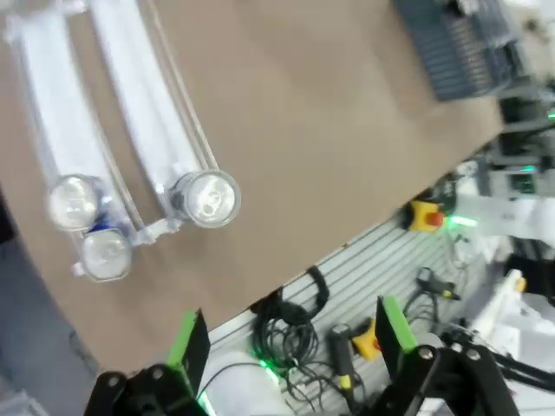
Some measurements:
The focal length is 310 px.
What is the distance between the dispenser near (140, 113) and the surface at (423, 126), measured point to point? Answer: I get 56.3 cm.
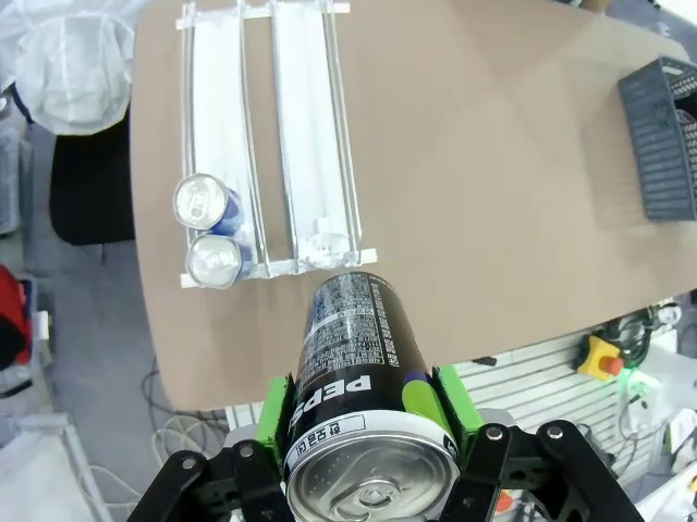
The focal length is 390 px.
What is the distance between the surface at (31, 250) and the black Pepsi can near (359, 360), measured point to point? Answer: I get 169.8 cm.
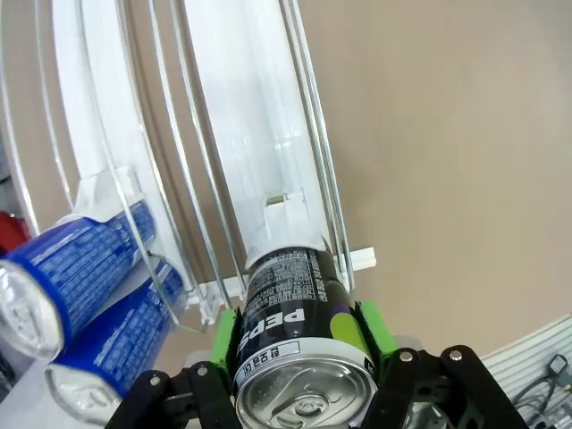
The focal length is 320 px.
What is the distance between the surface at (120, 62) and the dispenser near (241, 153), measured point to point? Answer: I get 11.9 cm.
